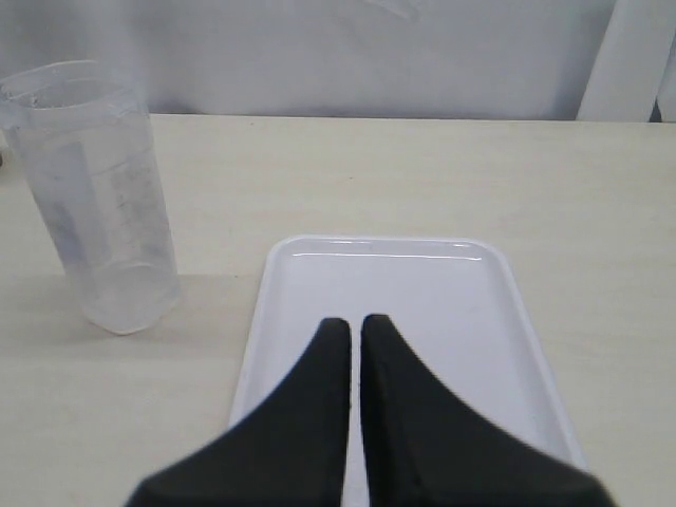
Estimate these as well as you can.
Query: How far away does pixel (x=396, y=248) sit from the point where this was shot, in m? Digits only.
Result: 0.448
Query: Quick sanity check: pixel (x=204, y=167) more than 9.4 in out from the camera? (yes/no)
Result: yes
